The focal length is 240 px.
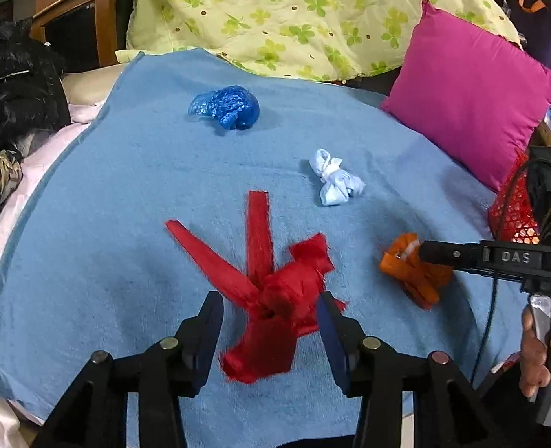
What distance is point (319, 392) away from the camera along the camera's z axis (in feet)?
0.459

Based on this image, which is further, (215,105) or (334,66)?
(334,66)

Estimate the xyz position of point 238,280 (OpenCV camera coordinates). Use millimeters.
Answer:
(-28, 44, 182)

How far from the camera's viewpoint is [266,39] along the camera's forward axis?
26.50 inches

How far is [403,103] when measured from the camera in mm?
480

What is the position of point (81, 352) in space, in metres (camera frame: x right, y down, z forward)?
(-0.164, 0.106, 0.131)

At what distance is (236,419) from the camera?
0.413 ft

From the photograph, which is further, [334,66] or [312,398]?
[334,66]

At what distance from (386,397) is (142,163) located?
34.3cm

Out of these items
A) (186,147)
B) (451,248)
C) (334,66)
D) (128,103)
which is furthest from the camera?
(334,66)

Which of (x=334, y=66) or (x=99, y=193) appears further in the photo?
(x=334, y=66)

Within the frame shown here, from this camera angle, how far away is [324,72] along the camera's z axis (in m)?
0.749

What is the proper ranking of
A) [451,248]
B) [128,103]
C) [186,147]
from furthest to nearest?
[128,103], [186,147], [451,248]

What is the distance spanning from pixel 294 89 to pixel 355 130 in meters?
0.223

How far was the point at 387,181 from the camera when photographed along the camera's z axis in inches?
11.93

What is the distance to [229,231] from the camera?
0.742ft

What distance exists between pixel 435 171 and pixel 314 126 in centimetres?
23.7

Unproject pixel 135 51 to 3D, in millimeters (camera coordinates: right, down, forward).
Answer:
(-435, -558, 523)

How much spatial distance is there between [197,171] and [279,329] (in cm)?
21.6

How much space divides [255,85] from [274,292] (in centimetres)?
52.0

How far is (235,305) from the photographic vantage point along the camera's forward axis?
0.176m

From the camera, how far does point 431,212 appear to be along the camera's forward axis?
0.282 m

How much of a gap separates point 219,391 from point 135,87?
2.009 ft
